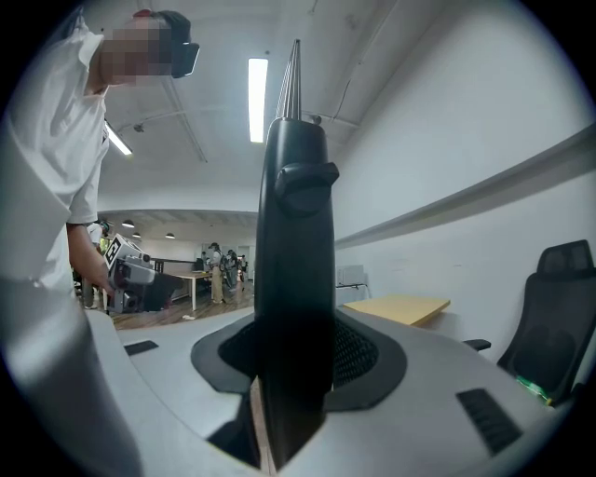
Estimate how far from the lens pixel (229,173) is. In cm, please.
Pixel (229,173) sits about 303.4 cm away.
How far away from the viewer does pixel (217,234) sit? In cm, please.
That's 495.6 cm.
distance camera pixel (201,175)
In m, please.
Roughly 2.837 m.
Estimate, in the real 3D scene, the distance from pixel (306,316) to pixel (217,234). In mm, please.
Around 5801 mm, point to point.
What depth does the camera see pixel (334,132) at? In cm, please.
203.7 cm or so.
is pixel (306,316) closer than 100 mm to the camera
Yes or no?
yes
